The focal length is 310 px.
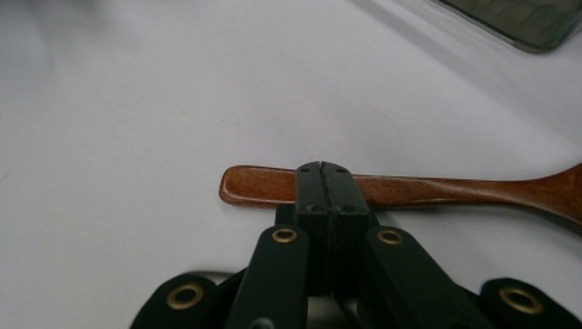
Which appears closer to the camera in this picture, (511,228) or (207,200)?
(511,228)

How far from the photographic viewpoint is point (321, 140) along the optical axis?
0.129 metres

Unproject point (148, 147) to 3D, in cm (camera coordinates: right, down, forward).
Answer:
(-6.6, -0.8, 14.1)

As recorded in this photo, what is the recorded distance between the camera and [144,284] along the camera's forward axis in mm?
110

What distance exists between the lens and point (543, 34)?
5.13 inches

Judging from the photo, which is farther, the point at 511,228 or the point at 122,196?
the point at 122,196

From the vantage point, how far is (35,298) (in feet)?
0.370

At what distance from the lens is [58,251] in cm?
12.1

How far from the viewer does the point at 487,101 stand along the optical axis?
12.7 centimetres

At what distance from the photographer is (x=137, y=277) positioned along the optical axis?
0.365 ft

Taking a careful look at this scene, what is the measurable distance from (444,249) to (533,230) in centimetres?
3.0

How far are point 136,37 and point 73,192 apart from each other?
103 mm

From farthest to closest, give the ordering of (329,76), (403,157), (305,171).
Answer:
(329,76) > (403,157) > (305,171)

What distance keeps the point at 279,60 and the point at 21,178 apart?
13.6cm

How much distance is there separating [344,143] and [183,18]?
13.4cm

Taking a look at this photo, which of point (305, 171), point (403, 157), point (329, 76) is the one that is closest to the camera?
point (305, 171)

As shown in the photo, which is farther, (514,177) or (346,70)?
(346,70)

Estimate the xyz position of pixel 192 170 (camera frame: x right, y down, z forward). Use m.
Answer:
(-0.043, 0.002, 0.131)

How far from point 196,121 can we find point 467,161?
11.8 centimetres

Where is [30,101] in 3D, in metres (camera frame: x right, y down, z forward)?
(-0.146, -0.035, 0.168)

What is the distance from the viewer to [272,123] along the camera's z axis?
0.450 feet

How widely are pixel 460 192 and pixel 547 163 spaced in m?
0.039

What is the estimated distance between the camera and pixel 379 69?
14.4cm
